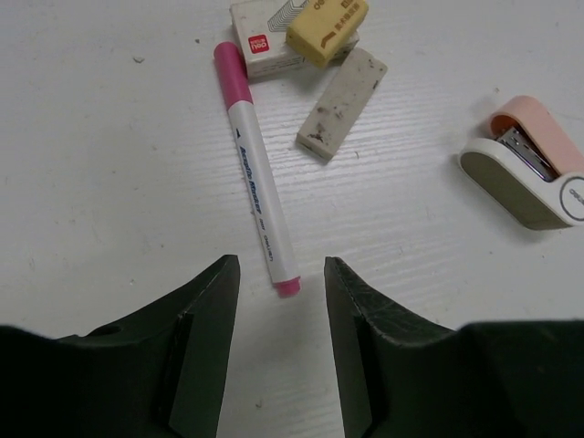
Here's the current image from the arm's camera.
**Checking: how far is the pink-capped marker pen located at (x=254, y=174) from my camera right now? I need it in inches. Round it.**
Roughly 7 in

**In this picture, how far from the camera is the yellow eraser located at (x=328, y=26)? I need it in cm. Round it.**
Roughly 15 cm

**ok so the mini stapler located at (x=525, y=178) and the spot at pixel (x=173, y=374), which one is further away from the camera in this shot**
The mini stapler located at (x=525, y=178)

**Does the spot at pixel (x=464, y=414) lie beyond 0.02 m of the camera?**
Yep

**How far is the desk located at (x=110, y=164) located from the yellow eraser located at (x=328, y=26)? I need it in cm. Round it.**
Roughly 12 cm

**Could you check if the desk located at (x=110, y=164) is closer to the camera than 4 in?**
Nope

